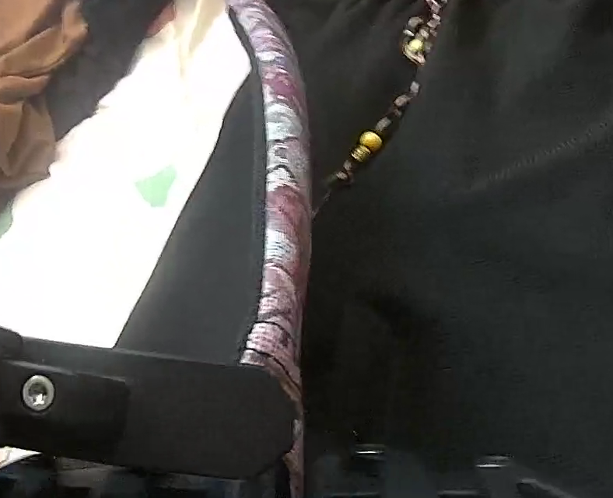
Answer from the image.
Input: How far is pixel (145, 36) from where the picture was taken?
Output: Depth: 0.561 meters.
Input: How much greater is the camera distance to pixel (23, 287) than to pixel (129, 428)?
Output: by 0.346 meters
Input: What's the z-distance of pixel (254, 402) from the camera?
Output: Its depth is about 0.079 meters.
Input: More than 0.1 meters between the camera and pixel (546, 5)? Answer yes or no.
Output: Yes
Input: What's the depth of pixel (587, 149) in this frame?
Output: It's about 0.251 meters away.
